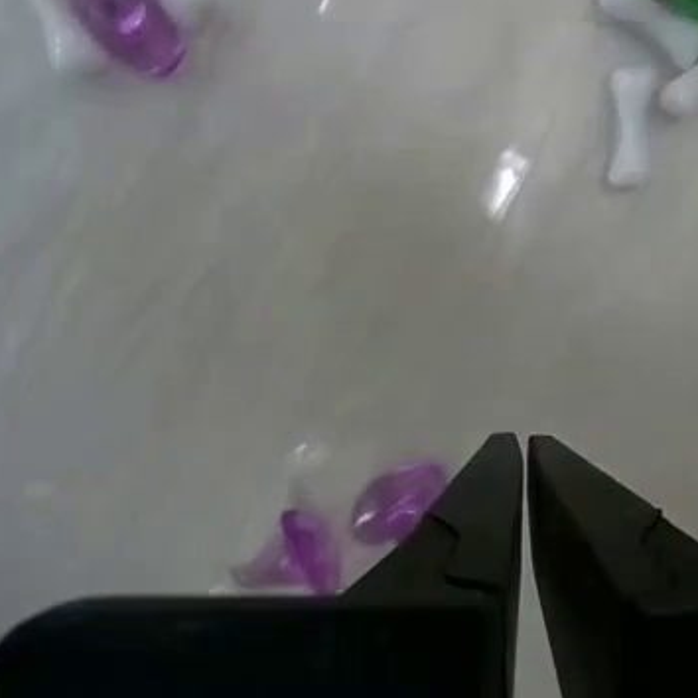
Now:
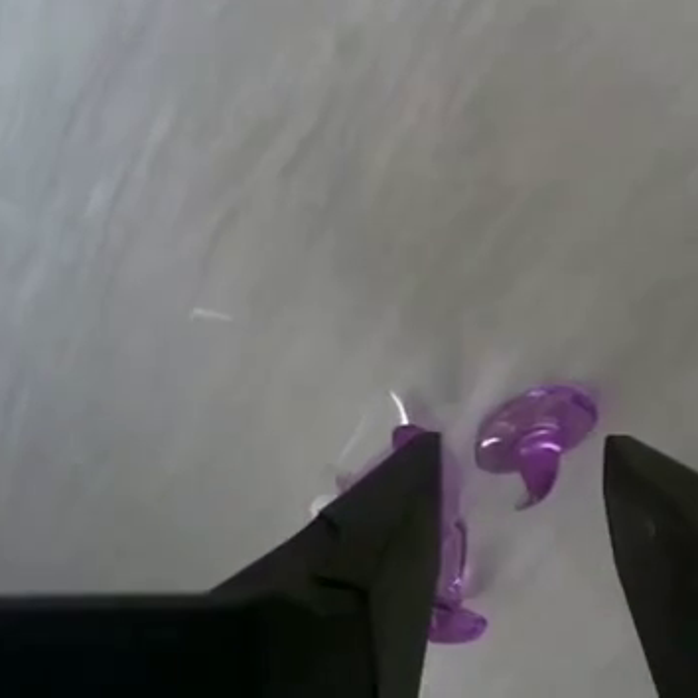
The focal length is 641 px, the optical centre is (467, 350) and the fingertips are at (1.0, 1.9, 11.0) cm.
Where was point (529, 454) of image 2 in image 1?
[394, 520]
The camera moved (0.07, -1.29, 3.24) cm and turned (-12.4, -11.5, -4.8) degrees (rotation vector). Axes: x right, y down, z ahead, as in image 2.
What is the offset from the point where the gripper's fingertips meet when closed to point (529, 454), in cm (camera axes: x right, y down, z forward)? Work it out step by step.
Match in image 1: (394, 520)
Lens distortion: small
Corrected for the turn = (394, 520) rotated by (12.4, 11.5, 4.8) degrees = (516, 376)
Disparity in y = 376 - 454 = -78 px
Pixels from centre = 376 - 350 = 26 px
Depth = (focal length × move down - pixels from centre × move ahead) / disparity = (641 × (-1.29) - 26 × 3.24) / (-78) = (-826.89 - 84.24) / (-78) = -911.13 / (-78) = 11.7 cm
Right of the camera = (x - centre x) × depth / focal length = (529 - 467) × 11.7 / 641 = 1.1 cm
Down from the camera = (y - centre y) × depth / focal length = (454 - 350) × 11.7 / 641 = 1.9 cm
From the fingertips = (right, down, depth) - fingertips = (1.1, 1.9, 11.7) - (1.0, 1.9, 11.0) = (0.1, 0.0, 0.7) cm
Between the fingers? maybe
